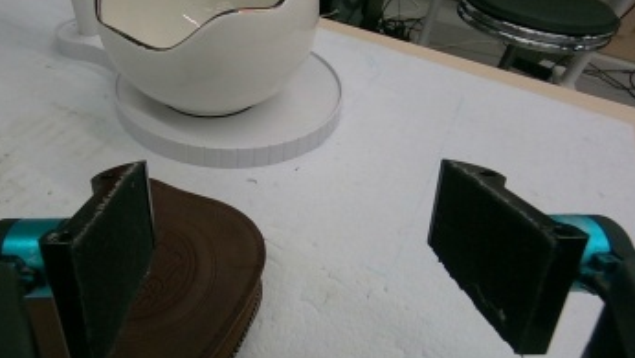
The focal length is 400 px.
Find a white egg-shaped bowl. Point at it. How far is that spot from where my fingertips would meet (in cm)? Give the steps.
Where the fingertips would meet: pixel (291, 230), depth ≈ 11.2 cm
White egg-shaped bowl: pixel (208, 46), depth ≈ 19.7 cm
Ahead = object depth - fingertip depth = 19.7 - 11.2 = 8.5 cm
Right of the fingertips ≈ -3.4 cm
Down from the fingertips ≈ -8.6 cm
Distance = √(ahead² + right² + down²) = √(8.5² + (-3.4)² + (-8.6)²) = 12.6 cm
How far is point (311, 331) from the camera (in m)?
0.174
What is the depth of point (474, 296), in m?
0.092
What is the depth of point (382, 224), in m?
0.220
